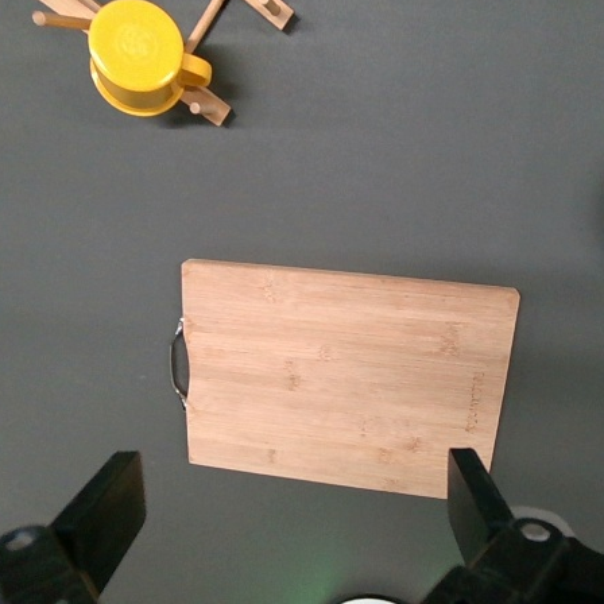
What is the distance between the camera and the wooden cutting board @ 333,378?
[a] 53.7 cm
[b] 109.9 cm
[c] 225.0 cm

a

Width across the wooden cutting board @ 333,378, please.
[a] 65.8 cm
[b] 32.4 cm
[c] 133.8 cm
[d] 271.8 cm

b

